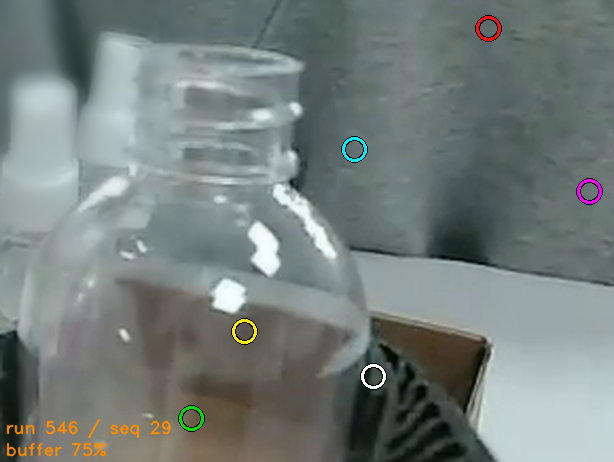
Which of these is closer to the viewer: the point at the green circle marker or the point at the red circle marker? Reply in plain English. In the comparison between the point at the green circle marker and the point at the red circle marker, the closer to the camera is the point at the green circle marker.
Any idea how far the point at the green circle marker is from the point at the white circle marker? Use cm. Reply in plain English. The straight-line distance between the point at the green circle marker and the point at the white circle marker is 2.6 cm.
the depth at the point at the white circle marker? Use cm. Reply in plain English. The depth of the point at the white circle marker is 12.6 cm.
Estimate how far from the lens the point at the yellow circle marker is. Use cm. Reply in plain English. From the viewpoint of this photo, the point at the yellow circle marker is 11.1 cm away.
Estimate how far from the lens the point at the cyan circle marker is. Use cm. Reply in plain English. In this image, the depth of the point at the cyan circle marker is roughly 46.6 cm.
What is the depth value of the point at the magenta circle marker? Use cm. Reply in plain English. In this image, the depth of the point at the magenta circle marker is roughly 44.9 cm.
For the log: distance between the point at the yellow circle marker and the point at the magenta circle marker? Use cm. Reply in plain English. Between the point at the yellow circle marker and the point at the magenta circle marker, the distance is 36.5 cm.
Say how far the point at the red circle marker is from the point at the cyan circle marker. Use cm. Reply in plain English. distance from the point at the red circle marker to the point at the cyan circle marker is roughly 8.7 cm
